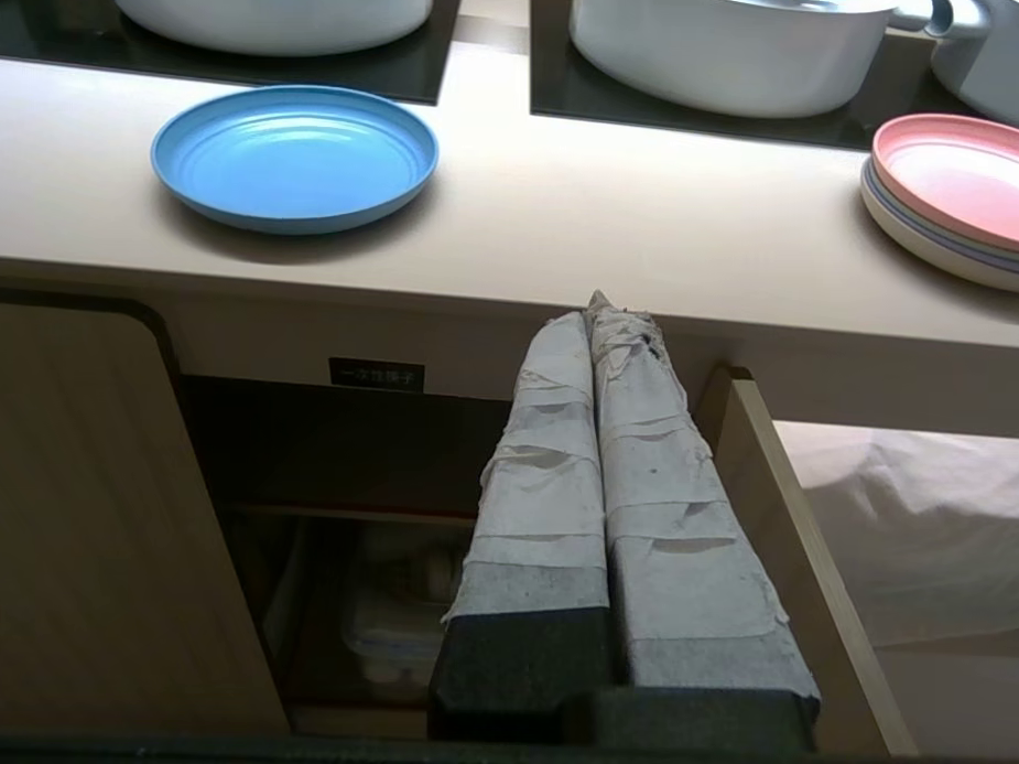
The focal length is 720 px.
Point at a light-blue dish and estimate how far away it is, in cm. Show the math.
Pixel: (286, 159)
Edges: (152, 160), (436, 160)
Apparent size = 436 - 152 = 284 px
Actual size: about 19.7 cm
Depth = focal length * actual size / apparent size = 720 * 19.7 / 284 = 49.9 cm
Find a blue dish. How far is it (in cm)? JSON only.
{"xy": [893, 205], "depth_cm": 54.3}
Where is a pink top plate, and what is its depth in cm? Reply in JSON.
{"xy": [986, 178], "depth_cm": 61.2}
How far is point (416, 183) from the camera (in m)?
0.497
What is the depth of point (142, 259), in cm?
44.4
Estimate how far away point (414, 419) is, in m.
0.914
